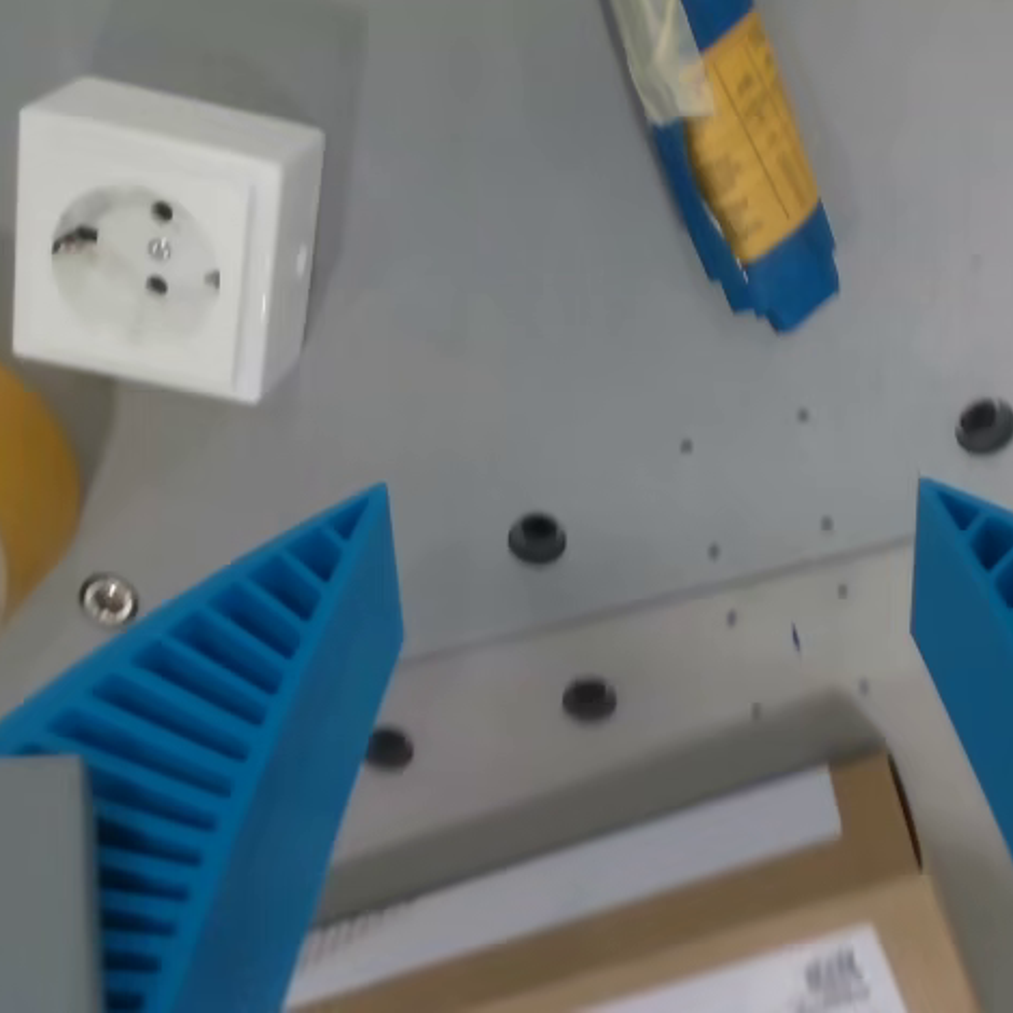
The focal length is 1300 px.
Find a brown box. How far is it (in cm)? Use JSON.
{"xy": [843, 884], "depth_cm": 38.8}
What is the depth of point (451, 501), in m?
0.400
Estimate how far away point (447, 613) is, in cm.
41.6
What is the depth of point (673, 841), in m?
0.433
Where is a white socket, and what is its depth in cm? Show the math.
Pixel: (167, 210)
Edge pixels: (132, 377), (187, 100)
Apparent size = √((187 − 132)² + (377 − 100)²) = 282 px
Physical size ≈ 7.4 cm
Depth = focal length × physical size / apparent size = 1300 × 7.4 / 282 = 34.1 cm
